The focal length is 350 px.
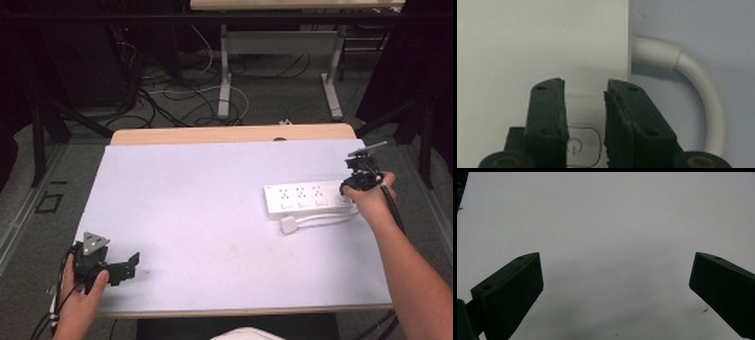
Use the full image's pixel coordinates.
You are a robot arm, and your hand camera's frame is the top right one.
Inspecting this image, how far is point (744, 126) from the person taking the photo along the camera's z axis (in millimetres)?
152

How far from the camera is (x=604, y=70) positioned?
0.413 ft

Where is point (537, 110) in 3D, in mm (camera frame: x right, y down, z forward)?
(-17, 6, 84)

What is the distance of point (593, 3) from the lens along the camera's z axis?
0.13 m

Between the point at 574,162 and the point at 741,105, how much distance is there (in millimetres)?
76

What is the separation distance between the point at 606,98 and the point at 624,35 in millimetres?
27

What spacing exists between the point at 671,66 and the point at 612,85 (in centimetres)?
3.9

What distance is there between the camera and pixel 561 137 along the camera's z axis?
0.247ft

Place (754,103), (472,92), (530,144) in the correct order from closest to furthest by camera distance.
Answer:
(530,144) → (472,92) → (754,103)

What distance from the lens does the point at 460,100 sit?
11.9 centimetres

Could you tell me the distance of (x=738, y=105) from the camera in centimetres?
15.3

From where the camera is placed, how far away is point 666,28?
156 millimetres

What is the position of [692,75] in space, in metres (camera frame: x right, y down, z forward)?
(0.033, -0.003, 0.143)

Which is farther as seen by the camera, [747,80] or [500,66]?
[747,80]

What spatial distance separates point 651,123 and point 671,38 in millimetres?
81

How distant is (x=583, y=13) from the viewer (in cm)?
12.9
